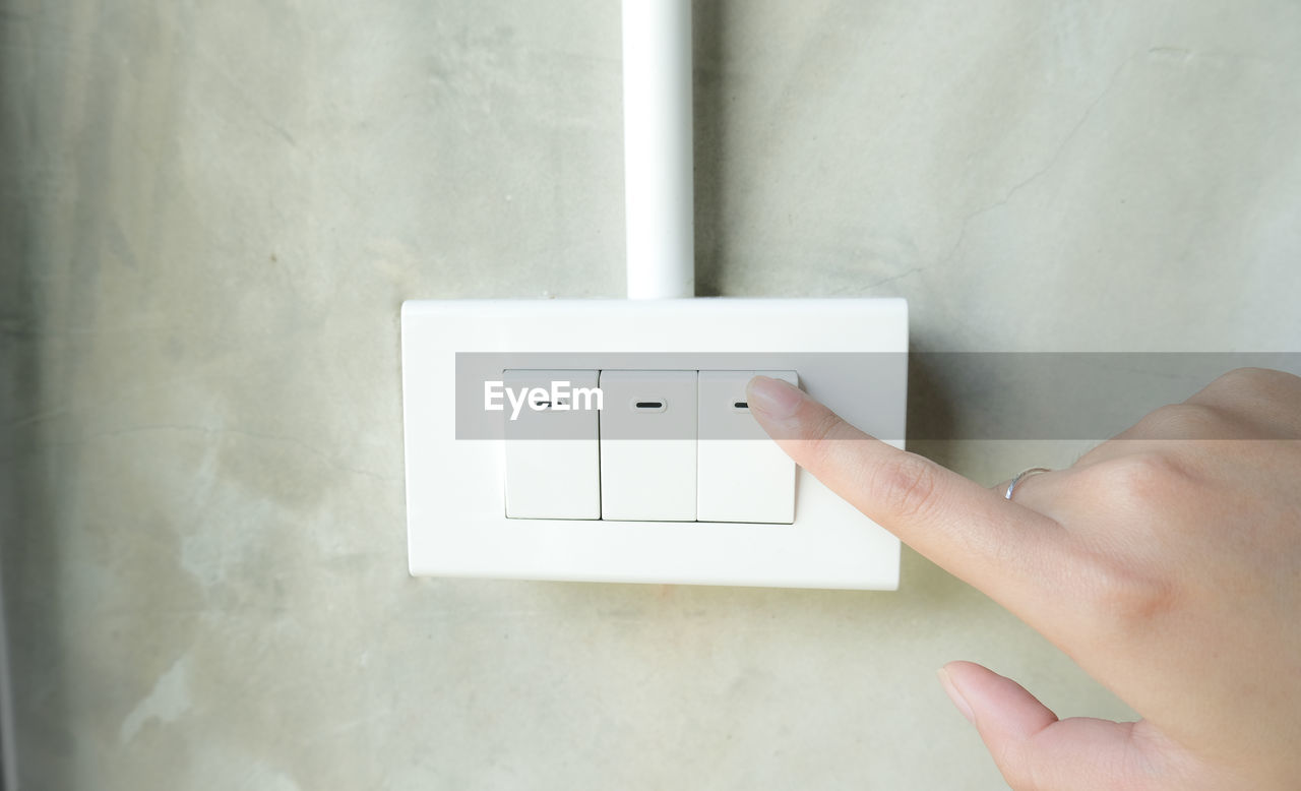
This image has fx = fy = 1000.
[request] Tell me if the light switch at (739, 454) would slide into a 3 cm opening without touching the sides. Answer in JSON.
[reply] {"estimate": true}
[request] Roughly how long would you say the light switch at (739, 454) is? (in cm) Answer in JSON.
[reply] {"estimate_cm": 3.6}
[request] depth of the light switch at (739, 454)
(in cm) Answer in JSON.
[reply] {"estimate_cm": 23.3}
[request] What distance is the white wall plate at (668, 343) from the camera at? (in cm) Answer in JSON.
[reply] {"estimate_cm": 23.6}
